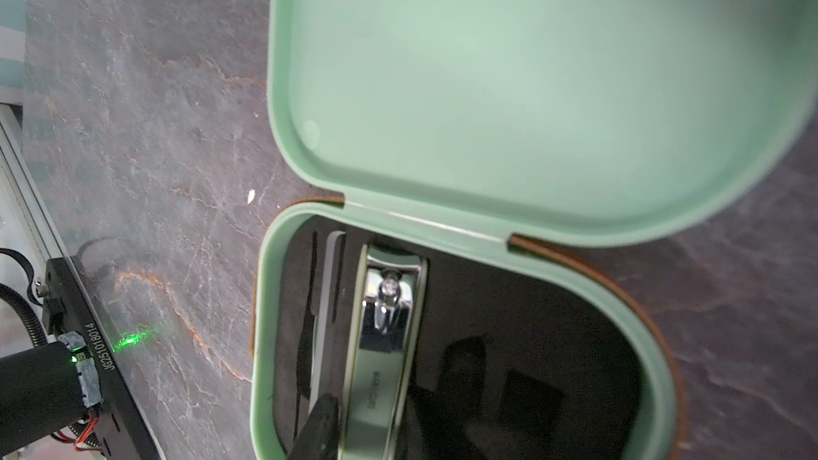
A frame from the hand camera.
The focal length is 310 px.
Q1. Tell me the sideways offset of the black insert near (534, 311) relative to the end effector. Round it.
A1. About 4 centimetres right.

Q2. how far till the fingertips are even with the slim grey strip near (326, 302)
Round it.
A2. 2 centimetres from the fingertips.

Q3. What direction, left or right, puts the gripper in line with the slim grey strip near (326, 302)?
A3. From what I can see, left.

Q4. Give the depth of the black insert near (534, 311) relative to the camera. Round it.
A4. I'd estimate 8 centimetres.

